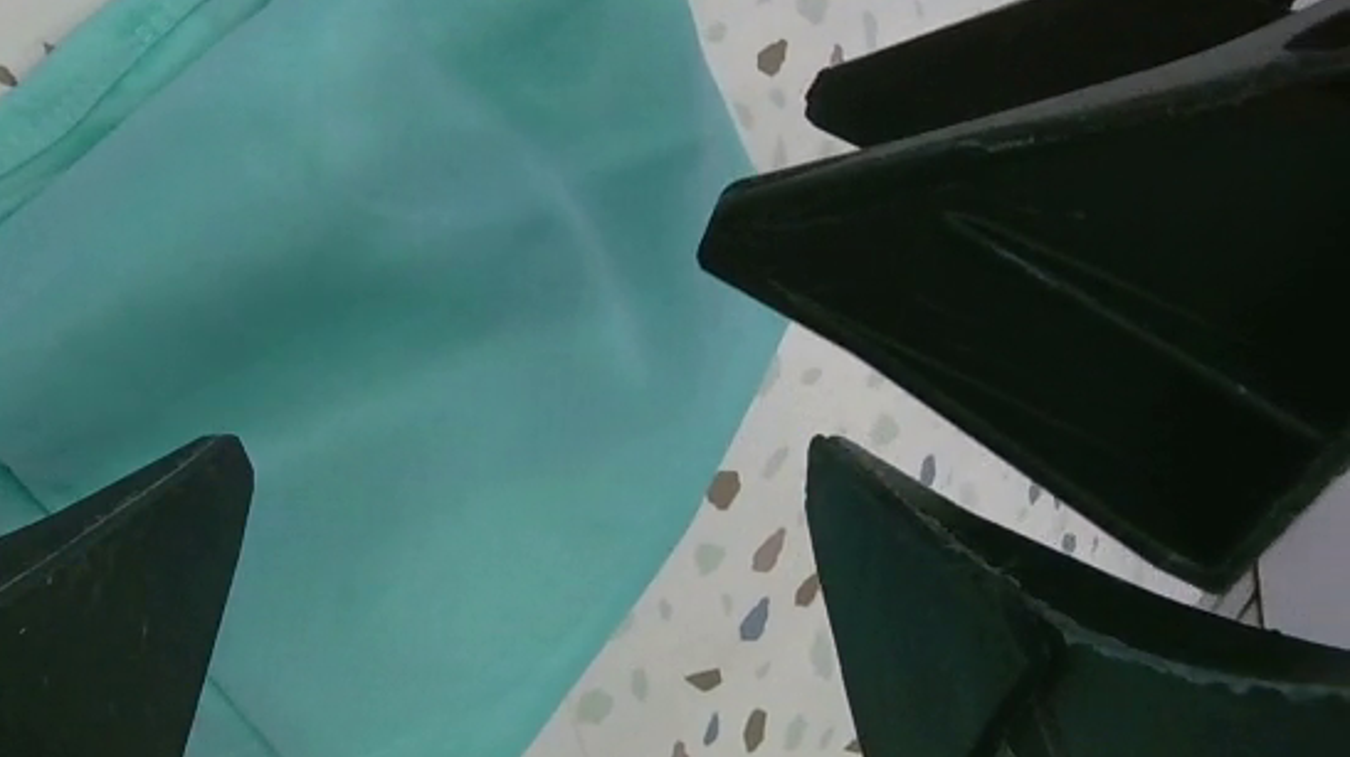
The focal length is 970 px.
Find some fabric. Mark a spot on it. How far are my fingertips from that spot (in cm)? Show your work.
Where the fingertips would meet: at (522, 455), depth ≈ 14.8 cm
Fabric: at (354, 196), depth ≈ 21.7 cm
Forward = object depth - fingertip depth = 21.7 - 14.8 = 6.9 cm
Right of the fingertips ≈ -4.2 cm
Down from the fingertips ≈ -4.7 cm
Straight-line distance = sqrt(forward^2 + right^2 + down^2) = sqrt(6.9^2 + (-4.2)^2 + (-4.7)^2) = 9.3 cm
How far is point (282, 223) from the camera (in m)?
0.209
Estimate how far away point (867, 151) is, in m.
0.134
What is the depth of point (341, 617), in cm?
23.3
